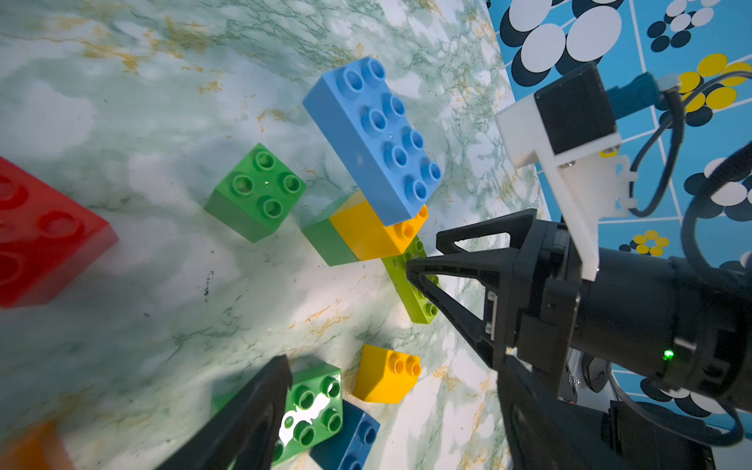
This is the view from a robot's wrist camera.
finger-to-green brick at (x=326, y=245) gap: 9.2 centimeters
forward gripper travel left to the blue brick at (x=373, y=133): 4.4 centimeters
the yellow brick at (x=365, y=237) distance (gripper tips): 6.3 centimeters
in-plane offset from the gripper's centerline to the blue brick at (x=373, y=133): left: 0.5 centimeters; up: 7.0 centimeters
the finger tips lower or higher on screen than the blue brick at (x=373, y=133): lower
